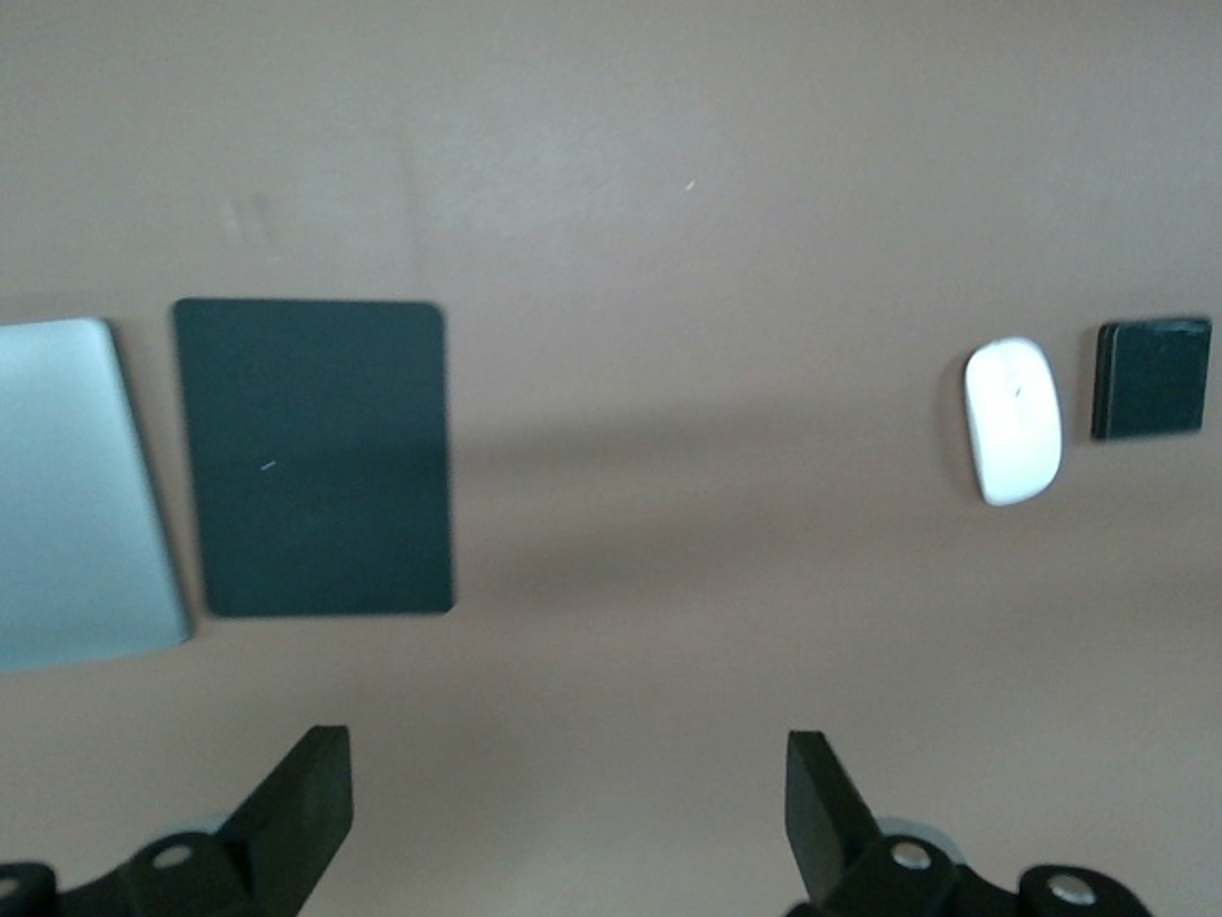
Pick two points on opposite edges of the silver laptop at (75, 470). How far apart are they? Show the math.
Physical size: about 21.3 cm
Opposite edges: (60, 322), (95, 658)
Size in the image = sqrt((95 - 60)^2 + (658 - 322)^2) = 338 px
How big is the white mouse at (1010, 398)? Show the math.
Physical size: about 11.2 cm
Opposite edges: (1001, 341), (1027, 497)
Size in the image = sqrt((1027 - 1001)^2 + (497 - 341)^2) = 158 px
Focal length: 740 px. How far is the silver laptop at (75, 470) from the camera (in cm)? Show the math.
Distance = focal length * physical size / size in the image = 740 * 21.3 / 338 = 46.6 cm
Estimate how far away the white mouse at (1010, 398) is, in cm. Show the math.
Distance = focal length * physical size / size in the image = 740 * 11.2 / 158 = 52.5 cm
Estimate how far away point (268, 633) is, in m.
0.493
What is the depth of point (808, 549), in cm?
52.2
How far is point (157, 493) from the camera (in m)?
0.465
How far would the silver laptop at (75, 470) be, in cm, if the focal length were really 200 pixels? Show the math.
Distance = focal length * physical size / size in the image = 200 * 21.3 / 338 = 12.6 cm
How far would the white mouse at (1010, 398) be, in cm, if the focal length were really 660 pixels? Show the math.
Distance = focal length * physical size / size in the image = 660 * 11.2 / 158 = 46.8 cm
